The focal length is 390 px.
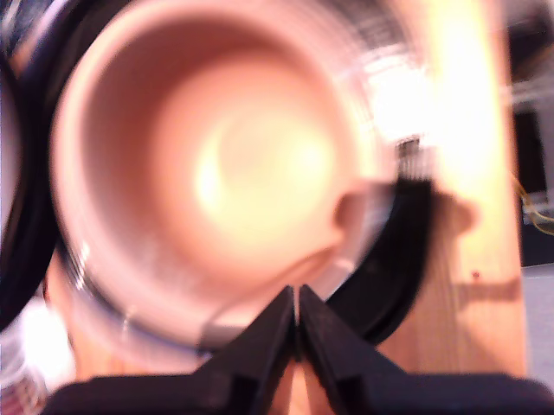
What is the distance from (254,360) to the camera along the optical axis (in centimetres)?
8.5

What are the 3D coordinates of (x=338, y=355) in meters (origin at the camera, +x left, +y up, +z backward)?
(-0.013, -0.033, -0.085)

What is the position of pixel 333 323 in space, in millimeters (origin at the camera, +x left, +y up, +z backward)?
(-14, -30, -100)

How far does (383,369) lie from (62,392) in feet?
0.187

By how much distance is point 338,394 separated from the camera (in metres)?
0.072

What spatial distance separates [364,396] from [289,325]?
0.055 metres

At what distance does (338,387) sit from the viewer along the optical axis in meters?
0.071

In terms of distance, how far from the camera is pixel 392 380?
5.6cm

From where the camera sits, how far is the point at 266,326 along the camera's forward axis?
10.0 cm

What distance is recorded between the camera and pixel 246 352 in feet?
0.288

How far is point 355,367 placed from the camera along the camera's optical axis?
80 millimetres

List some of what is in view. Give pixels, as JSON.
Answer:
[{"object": "pot", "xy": [207, 164]}]

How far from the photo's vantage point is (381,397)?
5.3cm

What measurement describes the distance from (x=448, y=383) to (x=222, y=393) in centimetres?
3.2
